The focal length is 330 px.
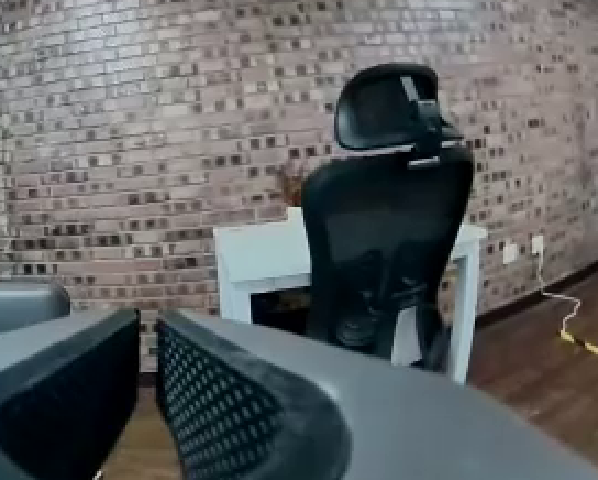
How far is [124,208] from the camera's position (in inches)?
50.86

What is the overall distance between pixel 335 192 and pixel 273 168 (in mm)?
775

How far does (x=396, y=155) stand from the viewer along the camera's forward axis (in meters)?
0.762

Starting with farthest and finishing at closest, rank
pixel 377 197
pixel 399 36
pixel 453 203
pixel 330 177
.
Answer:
pixel 399 36
pixel 453 203
pixel 377 197
pixel 330 177

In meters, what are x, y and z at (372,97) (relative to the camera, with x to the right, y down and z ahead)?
(0.177, -0.298, 0.733)

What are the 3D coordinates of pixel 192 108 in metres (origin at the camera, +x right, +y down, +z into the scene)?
(-0.426, -0.549, 1.296)

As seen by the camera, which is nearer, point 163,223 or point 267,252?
point 267,252

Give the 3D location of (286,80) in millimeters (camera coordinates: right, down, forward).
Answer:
(-16, -689, 1406)

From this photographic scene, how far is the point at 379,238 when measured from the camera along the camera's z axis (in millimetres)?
885

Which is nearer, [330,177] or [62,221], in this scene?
[330,177]

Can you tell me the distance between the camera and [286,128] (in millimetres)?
1448

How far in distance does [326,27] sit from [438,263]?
112.2cm

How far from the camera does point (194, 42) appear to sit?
1237 millimetres

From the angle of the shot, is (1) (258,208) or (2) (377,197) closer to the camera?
(2) (377,197)

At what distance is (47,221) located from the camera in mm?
1192

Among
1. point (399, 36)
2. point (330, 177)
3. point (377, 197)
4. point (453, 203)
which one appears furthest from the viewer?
point (399, 36)

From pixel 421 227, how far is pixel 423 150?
0.778ft

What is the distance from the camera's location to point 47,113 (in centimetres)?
108.3

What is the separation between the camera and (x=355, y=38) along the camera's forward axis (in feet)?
4.841

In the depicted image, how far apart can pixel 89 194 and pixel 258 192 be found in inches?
29.50

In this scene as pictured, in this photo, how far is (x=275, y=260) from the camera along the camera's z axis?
101.2 centimetres

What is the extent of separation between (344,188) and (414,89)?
279 mm

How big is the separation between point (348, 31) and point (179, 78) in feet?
2.766
